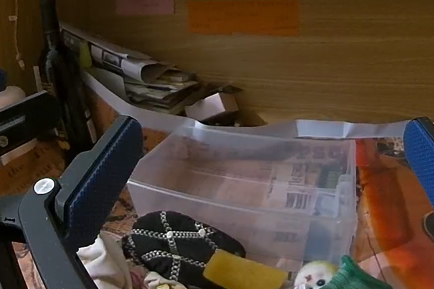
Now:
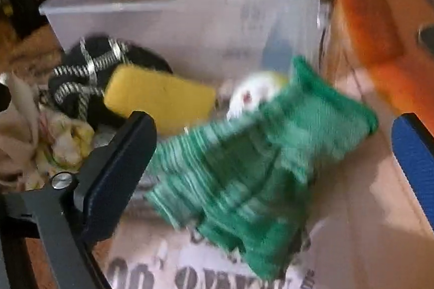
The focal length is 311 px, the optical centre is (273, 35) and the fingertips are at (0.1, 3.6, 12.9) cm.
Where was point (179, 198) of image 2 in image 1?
out of view
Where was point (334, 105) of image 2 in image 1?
[366, 283]
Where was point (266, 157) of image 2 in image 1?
out of view
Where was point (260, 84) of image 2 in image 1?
[317, 270]
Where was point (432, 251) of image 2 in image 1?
out of view
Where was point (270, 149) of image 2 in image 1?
out of view
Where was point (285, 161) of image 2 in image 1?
out of view
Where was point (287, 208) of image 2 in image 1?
out of view
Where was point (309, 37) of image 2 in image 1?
[344, 229]
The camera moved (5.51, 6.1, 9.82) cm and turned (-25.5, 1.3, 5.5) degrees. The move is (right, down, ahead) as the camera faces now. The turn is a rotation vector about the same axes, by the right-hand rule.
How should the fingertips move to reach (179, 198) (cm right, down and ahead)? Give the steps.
In image 1: out of view, so can't triangulate
Depth ≈ 12.3 cm
Right of the camera ≈ -4.3 cm
Down from the camera ≈ 7.4 cm
Offset = (right, down, depth) - fingertips = (-4.3, 7.4, 12.3) - (0.1, 3.6, 12.9) = (-4.4, 3.8, -0.6) cm
Between the fingers? no
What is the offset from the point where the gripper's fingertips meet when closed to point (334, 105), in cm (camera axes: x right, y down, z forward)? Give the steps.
In image 1: (366, 283)
Lens distortion: too large to triangulate
Depth ≈ 15.6 cm
Right of the camera ≈ 3.2 cm
Down from the camera ≈ 3.7 cm
Offset = (right, down, depth) - fingertips = (3.2, 3.7, 15.6) - (0.1, 3.6, 12.9) = (3.1, 0.1, 2.7) cm
Between the fingers? no
